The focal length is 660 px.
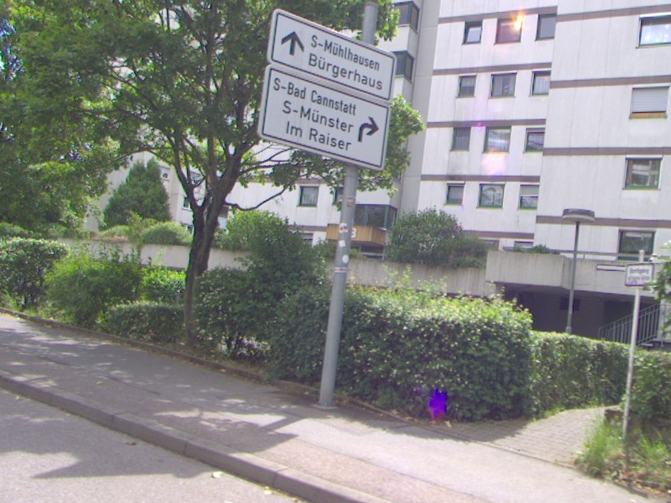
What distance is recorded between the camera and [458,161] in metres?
34.0

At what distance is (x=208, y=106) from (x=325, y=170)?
5.74 feet

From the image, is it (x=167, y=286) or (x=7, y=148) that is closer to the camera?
(x=7, y=148)

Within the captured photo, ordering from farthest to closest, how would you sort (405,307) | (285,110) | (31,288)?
(31,288), (405,307), (285,110)

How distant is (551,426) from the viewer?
7304mm

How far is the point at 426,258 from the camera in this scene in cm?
2545

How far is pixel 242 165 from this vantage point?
1184cm

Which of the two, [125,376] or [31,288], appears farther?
[31,288]

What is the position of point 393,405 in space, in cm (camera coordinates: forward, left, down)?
(744, -67, 169)

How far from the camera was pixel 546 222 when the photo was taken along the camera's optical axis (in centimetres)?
2632

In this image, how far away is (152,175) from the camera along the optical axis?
64387 millimetres

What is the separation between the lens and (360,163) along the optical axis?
7.55 meters

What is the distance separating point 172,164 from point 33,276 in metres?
3.88

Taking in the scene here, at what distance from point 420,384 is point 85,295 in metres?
6.85

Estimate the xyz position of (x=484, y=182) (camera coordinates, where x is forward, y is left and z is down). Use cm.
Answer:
(3304, -762, -339)

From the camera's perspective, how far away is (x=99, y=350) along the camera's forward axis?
10084 millimetres

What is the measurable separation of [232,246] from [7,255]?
17117 mm

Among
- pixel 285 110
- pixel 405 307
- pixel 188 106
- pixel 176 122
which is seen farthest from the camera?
pixel 176 122

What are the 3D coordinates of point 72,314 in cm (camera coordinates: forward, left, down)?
(1205, 440, 106)

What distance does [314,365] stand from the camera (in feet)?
27.1

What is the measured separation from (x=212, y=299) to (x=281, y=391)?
2.22 meters

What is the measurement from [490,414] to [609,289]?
49.2ft

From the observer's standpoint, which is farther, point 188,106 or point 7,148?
point 7,148
